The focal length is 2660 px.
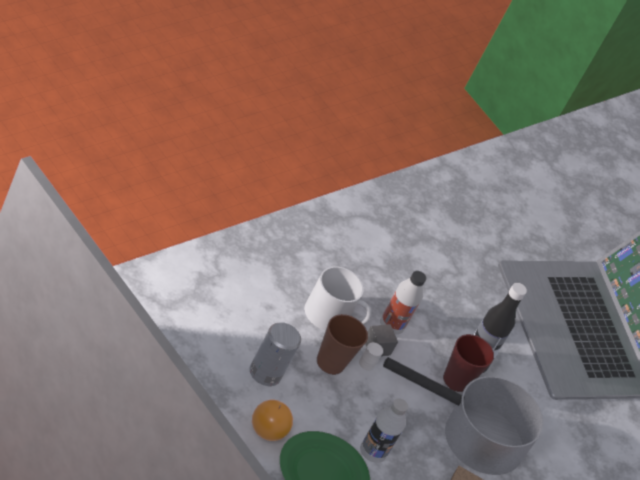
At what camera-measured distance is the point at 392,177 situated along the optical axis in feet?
18.357

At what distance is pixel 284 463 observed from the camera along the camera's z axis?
4.958m

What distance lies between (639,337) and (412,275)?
0.569 m

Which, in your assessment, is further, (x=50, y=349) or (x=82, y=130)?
(x=82, y=130)

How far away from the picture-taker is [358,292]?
5.233 meters

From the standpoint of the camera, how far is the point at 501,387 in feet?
17.052

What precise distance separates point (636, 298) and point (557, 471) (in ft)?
1.643

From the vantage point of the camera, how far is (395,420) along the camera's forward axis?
4.978 metres

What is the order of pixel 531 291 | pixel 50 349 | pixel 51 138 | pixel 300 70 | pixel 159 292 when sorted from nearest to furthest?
1. pixel 50 349
2. pixel 159 292
3. pixel 531 291
4. pixel 51 138
5. pixel 300 70

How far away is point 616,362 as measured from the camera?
544.0cm

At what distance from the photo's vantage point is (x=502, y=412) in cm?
523.8

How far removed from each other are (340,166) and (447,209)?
42.96 inches

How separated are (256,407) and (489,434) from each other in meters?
0.503

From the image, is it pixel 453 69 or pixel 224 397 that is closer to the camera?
pixel 224 397

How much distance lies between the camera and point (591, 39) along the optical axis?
659.9 centimetres

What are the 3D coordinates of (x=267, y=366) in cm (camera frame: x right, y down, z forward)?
(-9.9, 24.0, 504.6)

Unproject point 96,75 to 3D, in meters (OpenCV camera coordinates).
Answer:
(-0.551, -0.406, 6.566)
